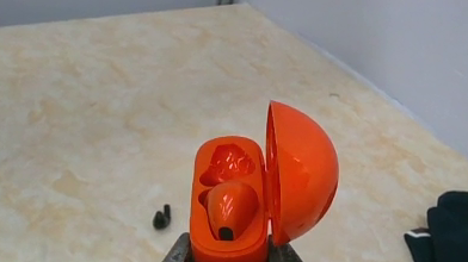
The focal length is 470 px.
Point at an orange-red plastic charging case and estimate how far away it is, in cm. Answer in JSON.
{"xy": [293, 181], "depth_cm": 10.9}
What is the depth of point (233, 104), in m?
0.595
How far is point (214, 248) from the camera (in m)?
0.114
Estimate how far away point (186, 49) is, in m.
0.680
